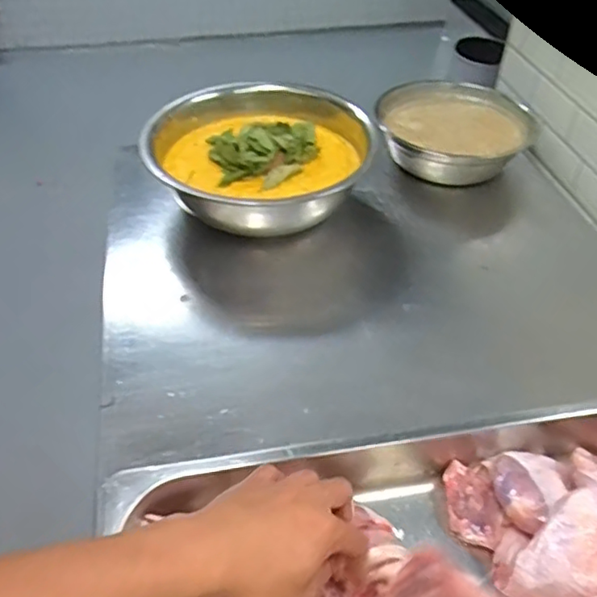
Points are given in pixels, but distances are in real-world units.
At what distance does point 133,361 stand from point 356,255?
0.37 meters

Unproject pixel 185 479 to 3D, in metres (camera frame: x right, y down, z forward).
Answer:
(-0.097, 0.155, 0.518)

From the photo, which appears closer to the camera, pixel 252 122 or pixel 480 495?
pixel 480 495

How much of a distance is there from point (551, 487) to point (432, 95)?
781 mm

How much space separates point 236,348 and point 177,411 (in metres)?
0.11

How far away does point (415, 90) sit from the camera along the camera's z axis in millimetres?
1096

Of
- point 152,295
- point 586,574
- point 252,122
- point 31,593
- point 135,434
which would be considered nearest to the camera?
point 31,593

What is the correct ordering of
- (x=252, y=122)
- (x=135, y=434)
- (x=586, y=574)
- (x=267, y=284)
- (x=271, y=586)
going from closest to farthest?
(x=271, y=586) → (x=586, y=574) → (x=135, y=434) → (x=267, y=284) → (x=252, y=122)

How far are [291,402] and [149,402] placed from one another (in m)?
0.15

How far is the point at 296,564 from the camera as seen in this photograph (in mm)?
381

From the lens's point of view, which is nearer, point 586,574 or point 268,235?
point 586,574

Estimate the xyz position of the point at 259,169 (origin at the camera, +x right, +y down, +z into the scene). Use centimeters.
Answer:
(-5.5, -18.1, 85.4)

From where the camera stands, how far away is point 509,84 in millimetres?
1123

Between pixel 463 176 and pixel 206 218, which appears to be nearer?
pixel 206 218

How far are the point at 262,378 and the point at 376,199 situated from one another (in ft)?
1.31

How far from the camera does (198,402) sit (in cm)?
64.9

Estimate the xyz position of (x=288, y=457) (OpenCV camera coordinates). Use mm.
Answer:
(-9, 141, 538)

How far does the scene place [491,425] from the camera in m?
0.58

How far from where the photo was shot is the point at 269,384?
0.67 meters

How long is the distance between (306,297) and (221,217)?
16.5cm

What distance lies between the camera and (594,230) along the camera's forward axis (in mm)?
919

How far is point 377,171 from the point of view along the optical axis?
0.97 metres

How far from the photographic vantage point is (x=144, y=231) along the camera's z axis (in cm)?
88.4
